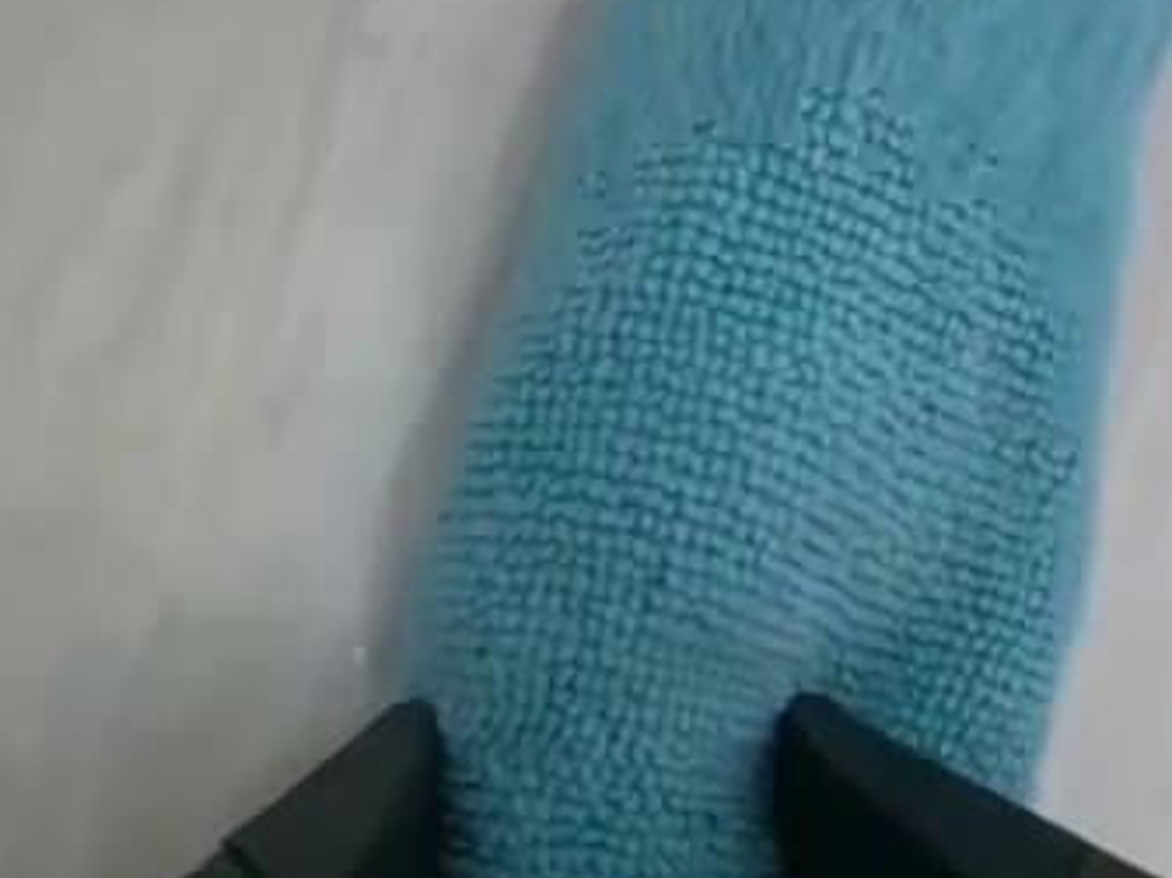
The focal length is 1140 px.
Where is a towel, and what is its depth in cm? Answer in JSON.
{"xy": [767, 512], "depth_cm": 9.7}
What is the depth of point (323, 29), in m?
0.134
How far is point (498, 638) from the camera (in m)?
0.095
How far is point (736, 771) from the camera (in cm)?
9.4
